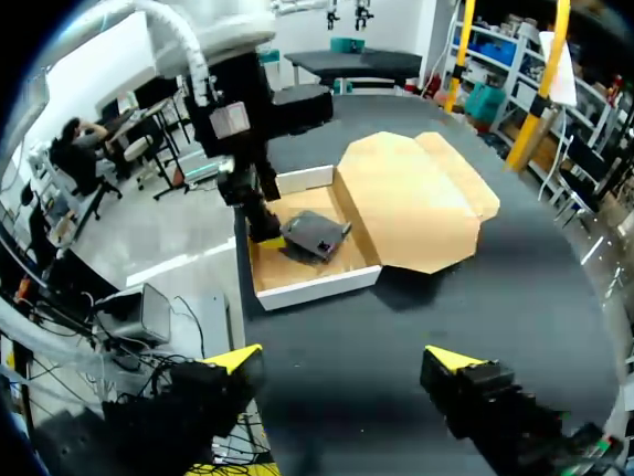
1. For the box near [314, 286] and the spot at [465, 381], which is farther from the camera?
box near [314, 286]
2. is the spot at [277, 67] more distant from the lens than the spot at [488, 268]
Write 1 for yes and 0 for no.
1
3. Estimate the camera's range to the spot at [477, 324]. In meters, please. Digits only.
0.238
4. How far away from the viewer does the spot at [479, 211] sit (meters)? Digits only.
0.243
5. How far away from the viewer does the spot at [357, 291] sit (meters)? Digits only.
0.282
6. Tell me how far it is between the box near [314, 286] and the spot at [357, 291]. In meters, please. Digits only.
0.064
